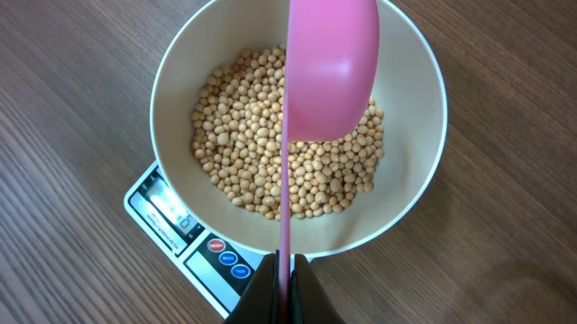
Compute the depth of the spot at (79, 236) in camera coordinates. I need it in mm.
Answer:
Around 264 mm.
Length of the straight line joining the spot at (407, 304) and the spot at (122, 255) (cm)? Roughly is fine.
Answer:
25 cm or so.
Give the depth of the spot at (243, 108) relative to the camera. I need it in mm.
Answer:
I'd estimate 215 mm.
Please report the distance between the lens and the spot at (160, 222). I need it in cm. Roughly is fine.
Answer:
Approximately 25 cm.
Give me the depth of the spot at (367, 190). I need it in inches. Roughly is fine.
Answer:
Maybe 8 in.
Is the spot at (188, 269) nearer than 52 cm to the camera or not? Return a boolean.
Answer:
True
